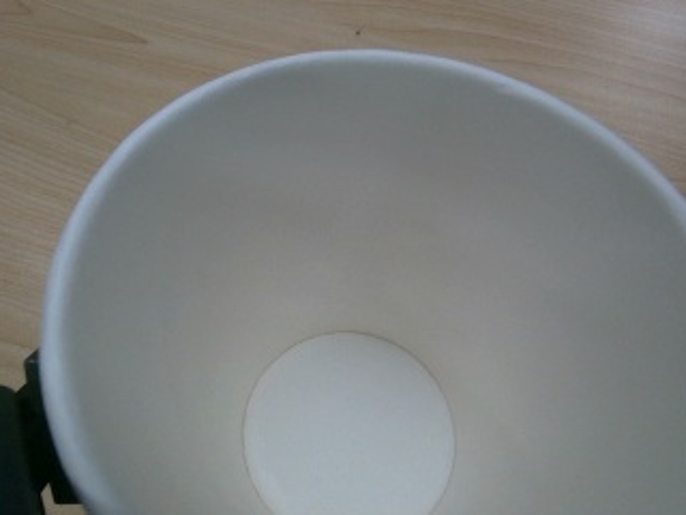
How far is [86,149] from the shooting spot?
0.639ft

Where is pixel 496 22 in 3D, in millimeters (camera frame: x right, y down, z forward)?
(85, -131, 262)

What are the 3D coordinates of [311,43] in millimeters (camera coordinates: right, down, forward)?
(-16, -111, 241)

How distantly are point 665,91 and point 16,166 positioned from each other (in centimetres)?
30.5

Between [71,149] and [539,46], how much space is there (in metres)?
0.238

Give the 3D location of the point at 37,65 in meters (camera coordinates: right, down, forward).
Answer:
(-0.150, -0.094, 0.221)

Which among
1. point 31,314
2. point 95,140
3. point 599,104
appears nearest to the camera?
point 31,314

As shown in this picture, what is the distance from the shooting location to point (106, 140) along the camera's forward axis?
7.79 inches

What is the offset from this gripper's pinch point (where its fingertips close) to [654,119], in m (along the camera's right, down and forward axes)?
(0.143, -0.072, 0.113)

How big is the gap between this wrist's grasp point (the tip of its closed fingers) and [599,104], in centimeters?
18.5

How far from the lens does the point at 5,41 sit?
0.229 m

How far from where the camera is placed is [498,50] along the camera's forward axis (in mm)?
248

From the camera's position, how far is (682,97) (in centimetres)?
23.5

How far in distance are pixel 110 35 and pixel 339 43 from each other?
0.391ft

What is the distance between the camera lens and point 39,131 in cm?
19.9

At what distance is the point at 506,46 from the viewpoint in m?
0.250

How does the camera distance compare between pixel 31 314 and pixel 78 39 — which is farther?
pixel 78 39

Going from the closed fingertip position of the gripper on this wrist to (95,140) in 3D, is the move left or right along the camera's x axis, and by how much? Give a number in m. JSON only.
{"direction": "left", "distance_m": 0.112}

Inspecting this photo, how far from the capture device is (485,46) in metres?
0.249

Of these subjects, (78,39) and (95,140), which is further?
(78,39)

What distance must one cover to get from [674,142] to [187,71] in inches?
9.09

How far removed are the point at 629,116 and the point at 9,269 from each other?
0.273m

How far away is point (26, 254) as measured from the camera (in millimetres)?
166

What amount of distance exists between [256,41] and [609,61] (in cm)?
18.6

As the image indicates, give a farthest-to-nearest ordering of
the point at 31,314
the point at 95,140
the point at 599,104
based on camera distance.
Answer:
the point at 599,104 → the point at 95,140 → the point at 31,314

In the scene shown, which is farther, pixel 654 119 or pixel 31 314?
pixel 654 119
